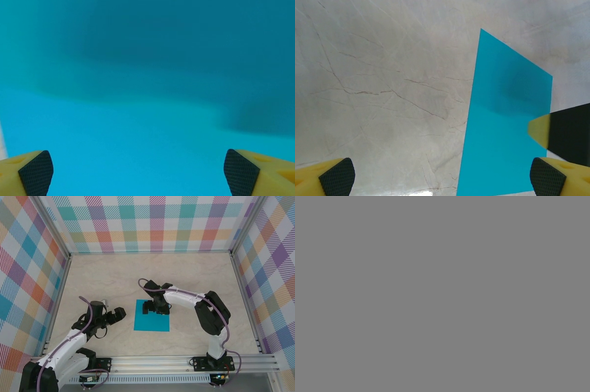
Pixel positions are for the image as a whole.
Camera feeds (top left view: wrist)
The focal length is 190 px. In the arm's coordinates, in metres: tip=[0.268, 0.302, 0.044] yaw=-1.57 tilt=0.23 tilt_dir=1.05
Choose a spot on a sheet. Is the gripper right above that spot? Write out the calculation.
Sheet: at (137, 91)
Spot straight below the gripper: (146, 129)
Error right in the picture ~ -0.005 m
Error up in the picture ~ 0.025 m
Picture right, in the arm's axes = (cos(yaw), sin(yaw)) = (cos(-1.57), sin(-1.57)) = (0.001, -1.000)
Picture up, in the arm's axes = (-sin(yaw), cos(yaw)) = (1.000, 0.001)
Move = error right * picture right + error up * picture up = -0.005 * (0.001, -1.000) + 0.025 * (1.000, 0.001) = (0.025, 0.005) m
Goal = tip + move = (0.268, 0.302) + (0.025, 0.005) = (0.293, 0.307) m
Length of the move = sqrt(0.025**2 + 0.005**2) = 0.025 m
Lined up (within 0.02 m)? 0.025 >= 0.02, so no
